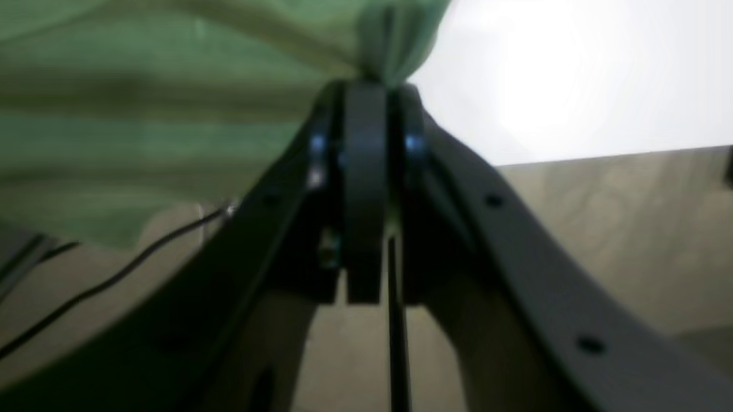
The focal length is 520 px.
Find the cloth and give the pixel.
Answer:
(59,27)

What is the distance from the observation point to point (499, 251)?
0.234ft

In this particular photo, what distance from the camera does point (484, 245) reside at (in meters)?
0.073

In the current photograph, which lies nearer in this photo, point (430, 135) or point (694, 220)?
point (430, 135)

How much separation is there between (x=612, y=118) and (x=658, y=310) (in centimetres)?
109.3

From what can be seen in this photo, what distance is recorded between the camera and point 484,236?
74 mm

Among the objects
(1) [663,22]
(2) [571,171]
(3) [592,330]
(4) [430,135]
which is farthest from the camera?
(2) [571,171]

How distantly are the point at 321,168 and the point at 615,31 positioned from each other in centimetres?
13.5

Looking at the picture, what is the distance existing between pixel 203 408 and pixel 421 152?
55mm

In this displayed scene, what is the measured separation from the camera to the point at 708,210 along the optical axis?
0.973 meters

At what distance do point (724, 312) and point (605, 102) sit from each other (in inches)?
46.31

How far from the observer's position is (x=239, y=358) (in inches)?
2.50

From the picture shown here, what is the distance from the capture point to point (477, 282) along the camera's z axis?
75mm

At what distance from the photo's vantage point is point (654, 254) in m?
1.031

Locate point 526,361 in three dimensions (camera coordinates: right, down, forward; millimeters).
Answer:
(19, 18, 62)

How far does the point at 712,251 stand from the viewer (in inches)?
40.33

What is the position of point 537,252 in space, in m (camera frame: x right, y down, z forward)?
(0.024, 0.006, 0.072)

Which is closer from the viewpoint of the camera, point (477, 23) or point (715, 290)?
point (477, 23)
